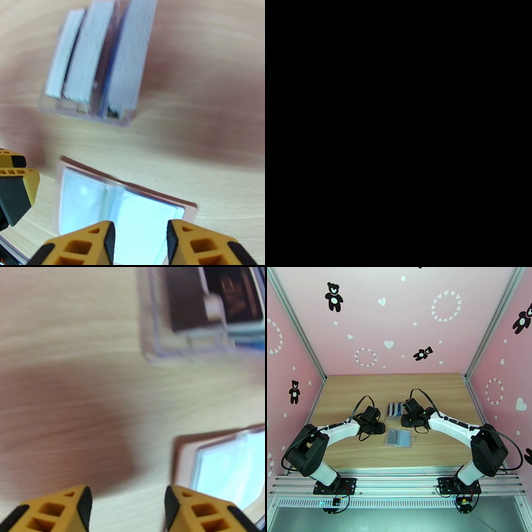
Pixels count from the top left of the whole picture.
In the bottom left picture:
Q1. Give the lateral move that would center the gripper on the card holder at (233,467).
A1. right 9.2 cm

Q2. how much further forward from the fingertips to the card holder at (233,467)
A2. 3.2 cm

